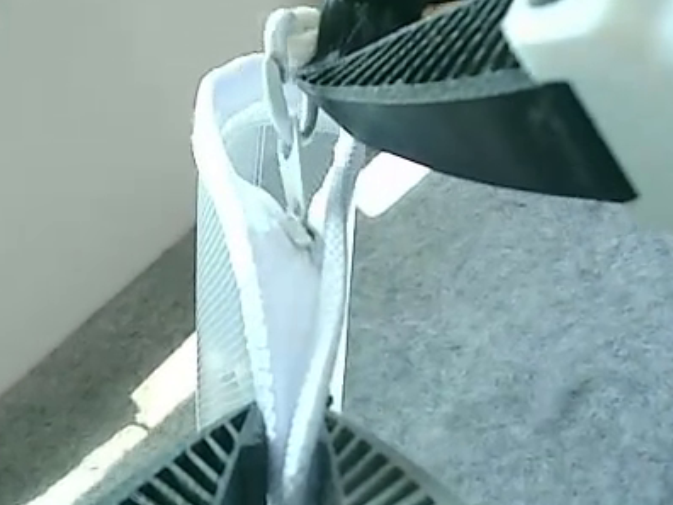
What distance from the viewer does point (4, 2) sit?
0.443 m

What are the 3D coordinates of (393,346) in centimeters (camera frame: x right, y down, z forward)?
(2.9, 4.7, 38.9)

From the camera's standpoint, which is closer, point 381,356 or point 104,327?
point 381,356

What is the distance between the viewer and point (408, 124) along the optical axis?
12.4 cm

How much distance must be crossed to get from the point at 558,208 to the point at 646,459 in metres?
0.170

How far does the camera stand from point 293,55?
0.168m

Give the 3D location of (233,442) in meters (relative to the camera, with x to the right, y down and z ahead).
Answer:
(-0.017, 0.031, 0.122)

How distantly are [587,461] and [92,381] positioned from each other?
11.43 inches

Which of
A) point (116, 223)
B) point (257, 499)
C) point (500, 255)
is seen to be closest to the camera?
point (257, 499)

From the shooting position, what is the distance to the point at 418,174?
1.659 feet

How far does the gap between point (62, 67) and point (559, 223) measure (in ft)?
1.015

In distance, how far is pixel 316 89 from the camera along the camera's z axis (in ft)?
0.494

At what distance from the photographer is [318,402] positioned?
0.426ft

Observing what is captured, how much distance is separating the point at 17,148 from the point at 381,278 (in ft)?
0.772

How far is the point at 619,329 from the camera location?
34.6cm

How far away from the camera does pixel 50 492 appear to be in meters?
0.394

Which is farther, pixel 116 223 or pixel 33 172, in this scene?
pixel 116 223

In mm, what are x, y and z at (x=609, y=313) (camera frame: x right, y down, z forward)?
(123, 28, 356)

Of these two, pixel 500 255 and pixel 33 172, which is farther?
pixel 33 172

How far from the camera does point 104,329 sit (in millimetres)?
496

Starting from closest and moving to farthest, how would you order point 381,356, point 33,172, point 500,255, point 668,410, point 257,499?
1. point 257,499
2. point 668,410
3. point 381,356
4. point 500,255
5. point 33,172

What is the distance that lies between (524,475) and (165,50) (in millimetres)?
367
